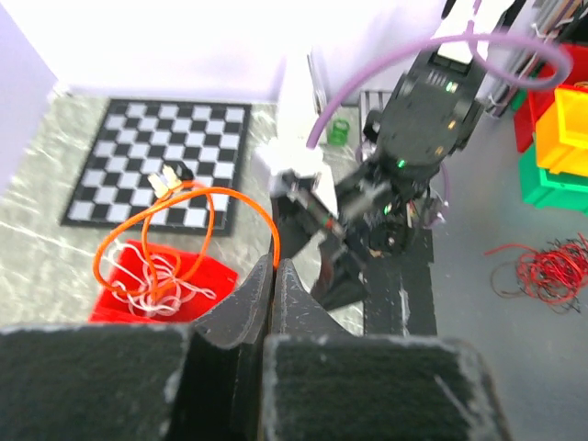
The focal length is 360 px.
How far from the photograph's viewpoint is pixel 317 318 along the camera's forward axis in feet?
0.28

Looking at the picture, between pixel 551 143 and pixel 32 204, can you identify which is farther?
pixel 32 204

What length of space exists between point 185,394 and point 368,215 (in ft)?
1.01

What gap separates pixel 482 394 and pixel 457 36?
1.259 ft

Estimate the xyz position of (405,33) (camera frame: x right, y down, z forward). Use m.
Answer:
(0.217, -0.364, 0.686)

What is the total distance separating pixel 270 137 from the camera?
76.6 centimetres

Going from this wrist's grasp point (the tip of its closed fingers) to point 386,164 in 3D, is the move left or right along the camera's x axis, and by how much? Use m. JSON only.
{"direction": "right", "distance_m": 0.084}

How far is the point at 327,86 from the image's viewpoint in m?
0.81

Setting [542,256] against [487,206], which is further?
[487,206]

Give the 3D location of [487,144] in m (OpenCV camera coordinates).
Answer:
(0.410, -0.165, 0.751)

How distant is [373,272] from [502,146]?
1.335 feet

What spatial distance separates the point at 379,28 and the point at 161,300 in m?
0.64

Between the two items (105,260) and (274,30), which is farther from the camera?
(274,30)

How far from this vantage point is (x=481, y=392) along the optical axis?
0.102 feet

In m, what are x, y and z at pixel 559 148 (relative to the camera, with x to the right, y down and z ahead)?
(0.432, -0.120, 0.575)

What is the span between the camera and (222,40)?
723 mm

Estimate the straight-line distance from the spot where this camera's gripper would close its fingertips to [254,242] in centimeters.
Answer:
51.1

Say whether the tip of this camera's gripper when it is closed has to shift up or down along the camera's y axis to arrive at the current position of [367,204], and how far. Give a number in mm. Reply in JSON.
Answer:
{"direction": "up", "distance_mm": 35}

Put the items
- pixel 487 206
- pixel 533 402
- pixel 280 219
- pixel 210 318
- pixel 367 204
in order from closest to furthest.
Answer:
pixel 210 318 < pixel 367 204 < pixel 280 219 < pixel 533 402 < pixel 487 206

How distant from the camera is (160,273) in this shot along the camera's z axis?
1.994 feet

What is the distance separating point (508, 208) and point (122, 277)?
69.7 centimetres

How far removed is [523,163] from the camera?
0.70 metres

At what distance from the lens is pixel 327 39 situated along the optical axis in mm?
706

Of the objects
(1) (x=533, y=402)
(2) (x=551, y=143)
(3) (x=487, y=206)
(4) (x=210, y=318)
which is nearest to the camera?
(4) (x=210, y=318)

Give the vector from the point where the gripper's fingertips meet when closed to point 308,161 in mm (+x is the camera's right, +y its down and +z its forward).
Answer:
(18, -65, 128)

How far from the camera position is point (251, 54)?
0.75 m

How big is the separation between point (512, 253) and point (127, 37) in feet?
2.80
